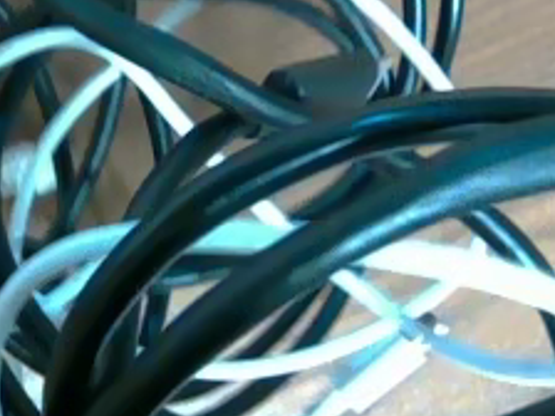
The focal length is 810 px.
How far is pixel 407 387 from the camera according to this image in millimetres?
256

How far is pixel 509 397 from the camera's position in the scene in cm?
26.8

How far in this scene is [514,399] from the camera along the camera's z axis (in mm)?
269

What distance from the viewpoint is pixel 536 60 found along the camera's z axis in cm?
27.7

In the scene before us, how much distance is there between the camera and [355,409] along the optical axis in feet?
0.815
